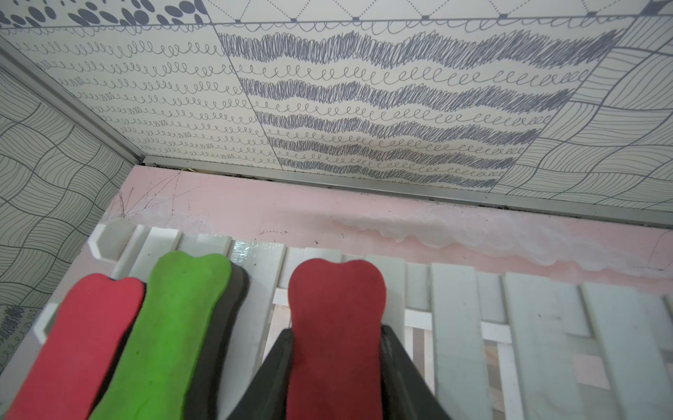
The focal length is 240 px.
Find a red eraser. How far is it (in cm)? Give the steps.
Location: (335, 293)
Endpoints: (294, 339), (379, 340)
Apparent size = √((379 - 294)² + (340 - 339)²) = 85 px
Real size ≈ 3.1 cm
Distance from the camera = focal length · real size / apparent size = 240 · 3.1 / 85 = 8.8 cm
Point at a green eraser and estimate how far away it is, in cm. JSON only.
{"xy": [164, 382], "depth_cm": 8.3}
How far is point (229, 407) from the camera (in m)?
0.096
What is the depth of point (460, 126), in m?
0.327
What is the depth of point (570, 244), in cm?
37.0
